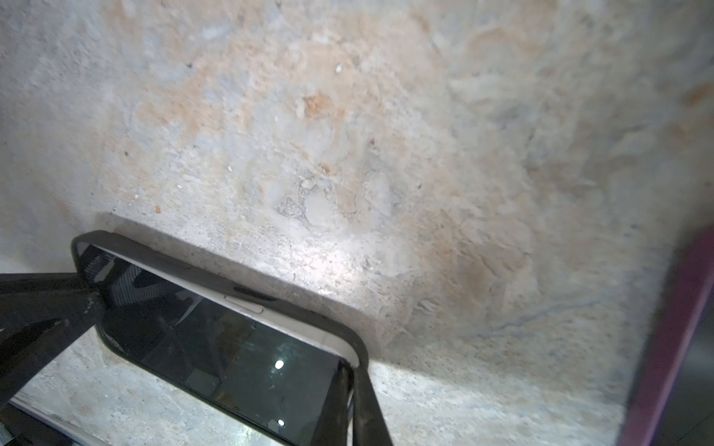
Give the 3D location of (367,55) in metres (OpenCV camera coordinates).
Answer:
(0.007, -0.050, 0.072)

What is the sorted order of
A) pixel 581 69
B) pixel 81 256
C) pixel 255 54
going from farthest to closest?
pixel 81 256
pixel 255 54
pixel 581 69

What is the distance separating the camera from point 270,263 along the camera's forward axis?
0.346 ft

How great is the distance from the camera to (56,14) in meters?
0.097

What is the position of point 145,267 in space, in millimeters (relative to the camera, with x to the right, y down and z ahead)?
(-89, 11, 113)

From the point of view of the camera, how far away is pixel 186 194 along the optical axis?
107 millimetres

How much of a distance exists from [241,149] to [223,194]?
19 millimetres

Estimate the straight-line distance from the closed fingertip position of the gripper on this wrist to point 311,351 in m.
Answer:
0.018

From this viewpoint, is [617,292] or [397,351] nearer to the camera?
[617,292]

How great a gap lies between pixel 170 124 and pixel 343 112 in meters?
0.071

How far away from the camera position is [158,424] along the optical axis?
0.180 meters

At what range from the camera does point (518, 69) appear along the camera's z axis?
63mm

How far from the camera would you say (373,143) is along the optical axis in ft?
0.259

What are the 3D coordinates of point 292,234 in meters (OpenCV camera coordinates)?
(-0.020, -0.002, 0.098)

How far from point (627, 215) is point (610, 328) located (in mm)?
33

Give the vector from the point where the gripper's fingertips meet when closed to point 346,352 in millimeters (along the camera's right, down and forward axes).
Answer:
(2, -11, 0)

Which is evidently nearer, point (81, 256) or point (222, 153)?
point (222, 153)

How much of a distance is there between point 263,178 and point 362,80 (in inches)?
1.84

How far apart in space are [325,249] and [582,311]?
8.4 cm

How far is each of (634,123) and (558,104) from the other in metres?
0.017

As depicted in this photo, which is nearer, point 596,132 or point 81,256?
point 596,132

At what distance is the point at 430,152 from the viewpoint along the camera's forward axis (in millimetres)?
75

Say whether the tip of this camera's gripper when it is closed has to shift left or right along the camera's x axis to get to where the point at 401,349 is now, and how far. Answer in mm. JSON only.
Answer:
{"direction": "right", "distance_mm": 24}

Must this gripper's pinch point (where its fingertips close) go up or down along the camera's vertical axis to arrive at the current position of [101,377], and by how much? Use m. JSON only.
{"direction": "down", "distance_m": 0.043}

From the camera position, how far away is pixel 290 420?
0.400ft

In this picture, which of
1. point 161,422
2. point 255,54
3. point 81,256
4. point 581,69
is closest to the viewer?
point 581,69

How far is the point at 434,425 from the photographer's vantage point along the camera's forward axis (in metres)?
0.107
